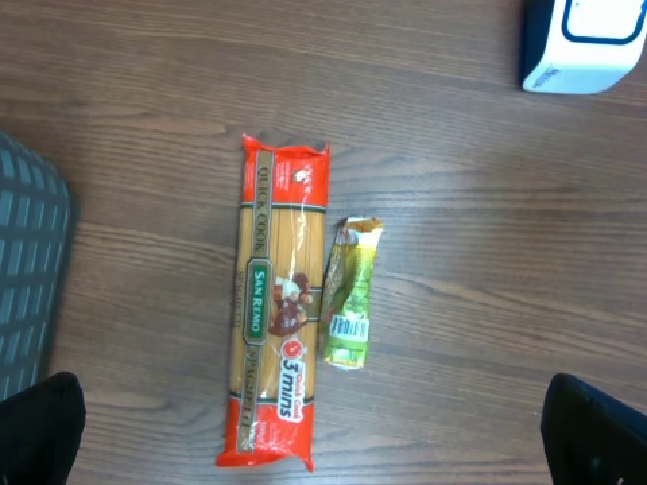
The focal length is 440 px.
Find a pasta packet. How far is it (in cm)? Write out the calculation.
Pixel: (285, 190)
Opposite edges: (234, 301), (319, 306)
Apparent size = sqrt((319 - 234)^2 + (306 - 301)^2) = 85 px
Actual size: about 8.1 cm
Distance = focal length * actual size / apparent size = 440 * 8.1 / 85 = 41.9 cm
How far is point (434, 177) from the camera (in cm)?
44.9
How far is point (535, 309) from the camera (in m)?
0.446
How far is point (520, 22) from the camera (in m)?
0.458
